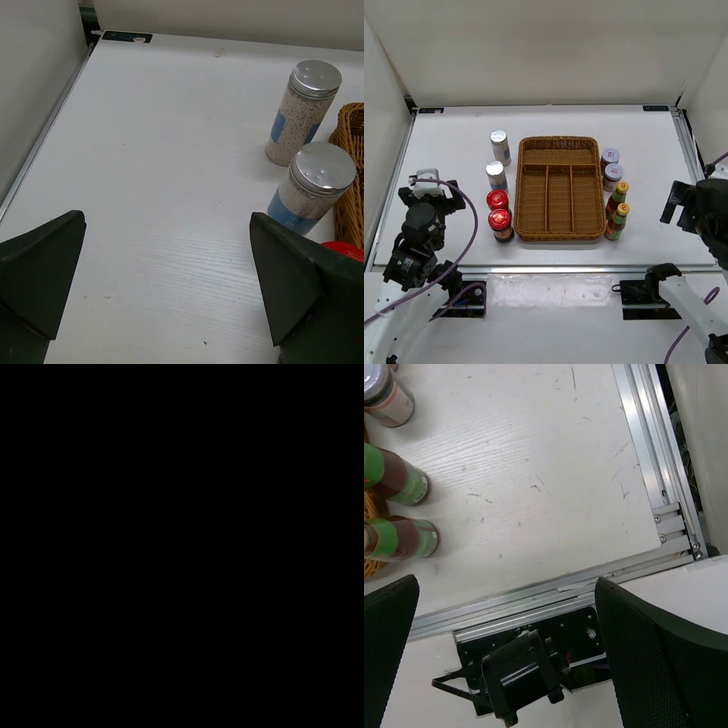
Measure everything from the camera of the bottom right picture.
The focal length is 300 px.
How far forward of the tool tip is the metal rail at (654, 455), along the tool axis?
29.3 cm more.
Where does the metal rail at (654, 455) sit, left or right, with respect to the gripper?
Right for the metal rail at (654, 455).
